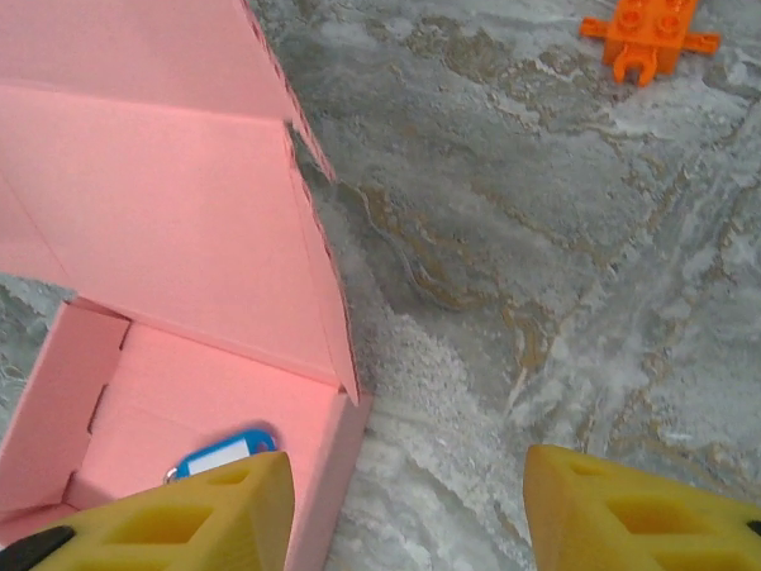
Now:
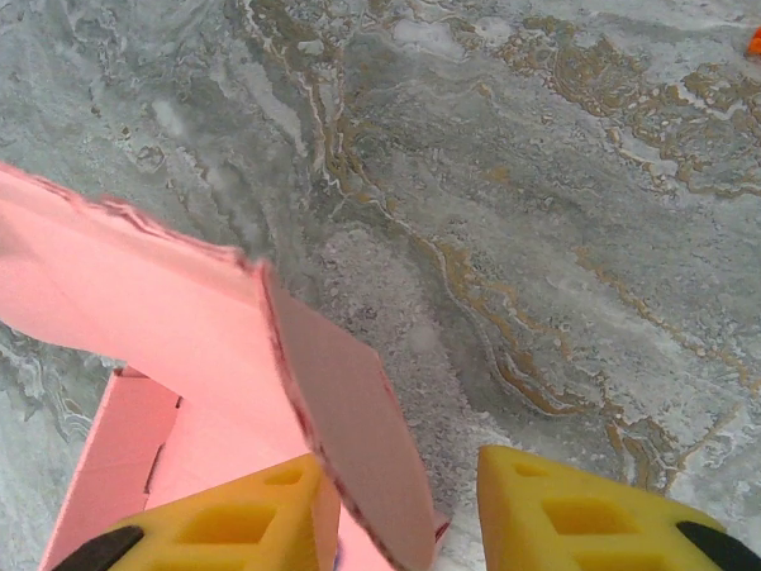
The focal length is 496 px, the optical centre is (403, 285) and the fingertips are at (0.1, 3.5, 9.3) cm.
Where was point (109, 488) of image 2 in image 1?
[48, 433]
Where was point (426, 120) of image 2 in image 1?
[348, 95]
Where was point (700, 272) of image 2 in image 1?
[561, 188]
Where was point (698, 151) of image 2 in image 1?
[552, 104]
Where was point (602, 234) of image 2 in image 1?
[488, 168]
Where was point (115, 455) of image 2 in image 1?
[56, 399]
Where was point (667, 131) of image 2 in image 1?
[530, 91]
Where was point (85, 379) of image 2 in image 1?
[28, 344]
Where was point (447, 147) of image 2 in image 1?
[366, 114]
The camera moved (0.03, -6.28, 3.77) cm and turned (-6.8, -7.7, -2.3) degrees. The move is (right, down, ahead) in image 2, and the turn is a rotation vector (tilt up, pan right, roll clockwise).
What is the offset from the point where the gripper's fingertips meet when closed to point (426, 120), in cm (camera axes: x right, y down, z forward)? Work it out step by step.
Match in image 1: (348, 95)
Lens distortion: small
Without the rotation = (348, 95) rotated by (6.8, 7.7, 2.3) degrees = (423, 24)
Parallax in y = 24 − 120 = -96 px
Pixels from centre = 24 − 285 = -261 px
Depth = (focal length × move down − pixels from centre × move ahead) / parallax = (496 × (-6.28) − (-261) × 3.77) / (-96) = (-3114.88 − (-983.97)) / (-96) = -2130.91 / (-96) = 22.2 cm
Right of the camera = (x − centre x) × depth / focal length = (426 − 403) × 22.2 / 496 = 1.0 cm
Down from the camera = (y − centre y) × depth / focal length = (120 − 285) × 22.2 / 496 = -7.4 cm
From the fingertips = (right, down, depth) − fingertips = (1.0, -7.4, 22.2) − (0.1, 3.5, 9.3) = (0.9, -10.9, 12.9) cm
Between the fingers? no
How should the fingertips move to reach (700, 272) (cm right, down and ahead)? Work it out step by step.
Match in image 1: (561, 188)
Lens distortion: small
Without the rotation = (561, 188) rotated by (6.8, 7.7, 2.3) degrees = (650, 126)
Parallax in y = 126 − 272 = -146 px
Pixels from centre = 126 − 285 = -159 px
Depth = (focal length × move down − pixels from centre × move ahead) / parallax = (496 × (-6.28) − (-159) × 3.77) / (-146) = (-3114.88 − (-599.43)) / (-146) = -2515.45 / (-146) = 17.2 cm
Right of the camera = (x − centre x) × depth / focal length = (700 − 403) × 17.2 / 496 = 10.3 cm
Down from the camera = (y − centre y) × depth / focal length = (272 − 285) × 17.2 / 496 = -0.5 cm
From the fingertips = (right, down, depth) − fingertips = (10.3, -0.5, 17.2) − (0.1, 3.5, 9.3) = (10.2, -4.0, 7.9) cm
Between the fingers? no
